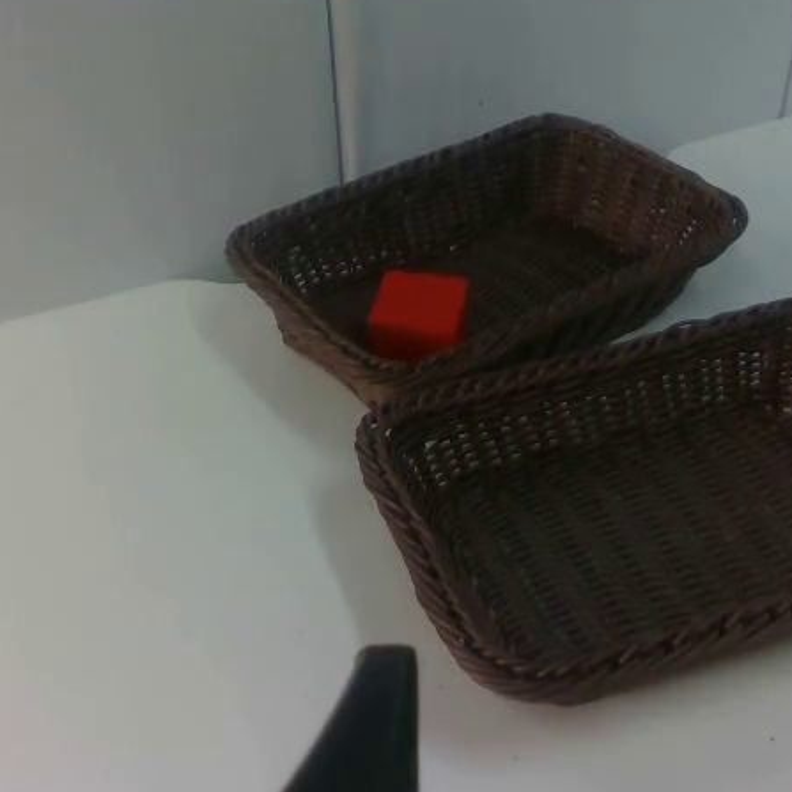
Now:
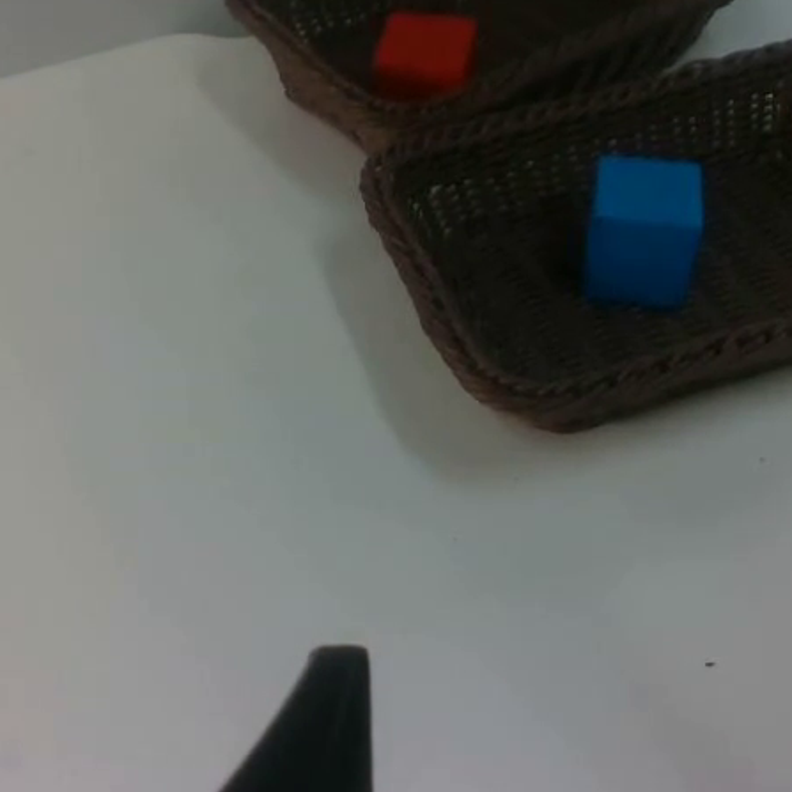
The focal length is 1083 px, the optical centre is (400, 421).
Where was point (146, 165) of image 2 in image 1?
[142, 412]
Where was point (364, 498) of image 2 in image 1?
hidden
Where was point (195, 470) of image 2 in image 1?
[178, 746]
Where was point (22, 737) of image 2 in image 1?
out of view
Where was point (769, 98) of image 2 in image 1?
[756, 356]
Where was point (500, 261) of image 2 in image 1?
[495, 516]
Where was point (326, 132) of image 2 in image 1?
[322, 378]
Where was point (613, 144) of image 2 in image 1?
[605, 400]
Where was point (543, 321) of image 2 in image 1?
[540, 582]
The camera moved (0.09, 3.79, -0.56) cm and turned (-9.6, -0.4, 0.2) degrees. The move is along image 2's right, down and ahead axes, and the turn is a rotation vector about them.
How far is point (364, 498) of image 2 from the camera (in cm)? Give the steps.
Same point in image 1: hidden, so can't triangulate
Depth ≈ 48.8 cm
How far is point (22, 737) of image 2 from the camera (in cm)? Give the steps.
Same point in image 1: out of view, so can't triangulate
Depth ≈ 42.2 cm
